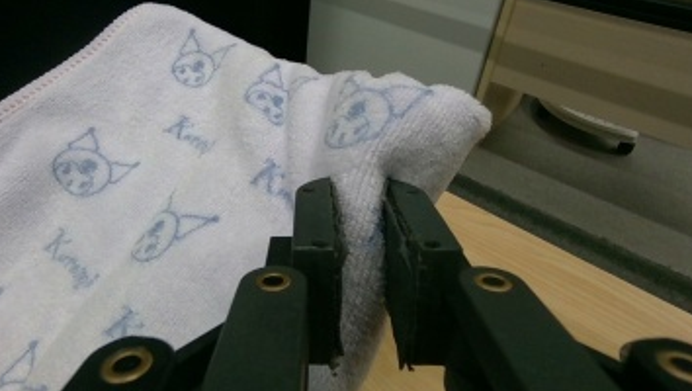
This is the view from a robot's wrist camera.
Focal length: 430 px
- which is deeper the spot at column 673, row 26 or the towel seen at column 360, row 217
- The spot at column 673, row 26 is the farther one.
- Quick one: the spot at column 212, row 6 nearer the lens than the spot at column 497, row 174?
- yes
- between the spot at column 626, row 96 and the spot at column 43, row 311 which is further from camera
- The spot at column 626, row 96.
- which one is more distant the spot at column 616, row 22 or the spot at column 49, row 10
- The spot at column 616, row 22 is further away.
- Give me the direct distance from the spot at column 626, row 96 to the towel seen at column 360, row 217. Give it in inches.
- About 53.8 inches apart.
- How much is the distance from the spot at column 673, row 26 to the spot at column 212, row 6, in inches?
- It's about 42.4 inches.
